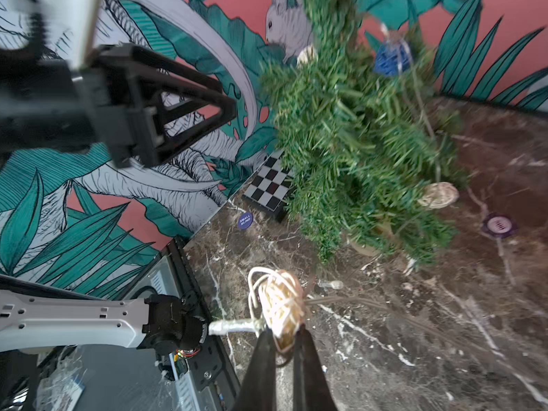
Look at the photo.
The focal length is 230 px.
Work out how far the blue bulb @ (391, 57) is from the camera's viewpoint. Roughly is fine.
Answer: About 0.21 meters
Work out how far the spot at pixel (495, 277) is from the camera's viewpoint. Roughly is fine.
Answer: About 0.33 meters
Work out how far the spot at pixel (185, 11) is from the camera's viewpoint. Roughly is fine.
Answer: About 0.50 meters
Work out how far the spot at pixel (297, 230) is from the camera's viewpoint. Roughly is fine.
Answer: About 0.54 meters
